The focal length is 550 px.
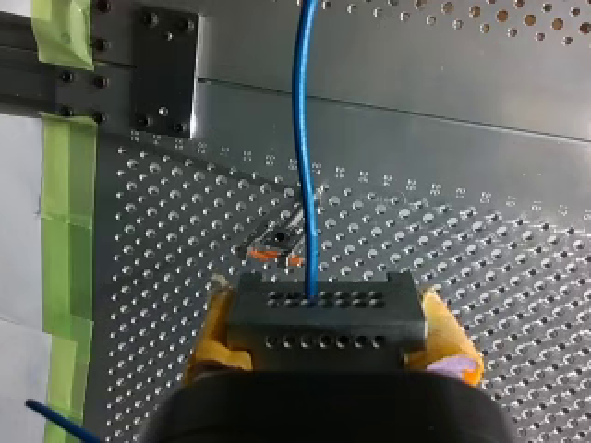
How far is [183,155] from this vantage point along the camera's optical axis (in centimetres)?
48.5

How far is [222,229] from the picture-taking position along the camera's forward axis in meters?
0.495

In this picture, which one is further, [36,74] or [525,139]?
[36,74]

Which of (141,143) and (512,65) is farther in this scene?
(141,143)

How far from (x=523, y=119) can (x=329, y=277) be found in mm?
204

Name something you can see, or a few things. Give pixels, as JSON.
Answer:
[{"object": "connector", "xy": [325, 323]}]

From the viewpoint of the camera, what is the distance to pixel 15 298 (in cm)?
55.5

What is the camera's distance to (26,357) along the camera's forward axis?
0.572m

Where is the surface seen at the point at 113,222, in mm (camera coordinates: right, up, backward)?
(-165, -1, -513)

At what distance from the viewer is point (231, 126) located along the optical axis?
470mm

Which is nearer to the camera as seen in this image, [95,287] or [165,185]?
[165,185]

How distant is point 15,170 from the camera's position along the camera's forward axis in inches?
20.42

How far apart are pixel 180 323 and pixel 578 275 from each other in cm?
35.4

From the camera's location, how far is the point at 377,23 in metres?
0.428

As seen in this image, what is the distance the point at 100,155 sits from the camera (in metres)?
0.499

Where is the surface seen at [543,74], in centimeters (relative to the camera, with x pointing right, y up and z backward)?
(18.6, 11.0, -41.5)

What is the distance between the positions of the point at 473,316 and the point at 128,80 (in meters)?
0.355

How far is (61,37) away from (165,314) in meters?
0.256
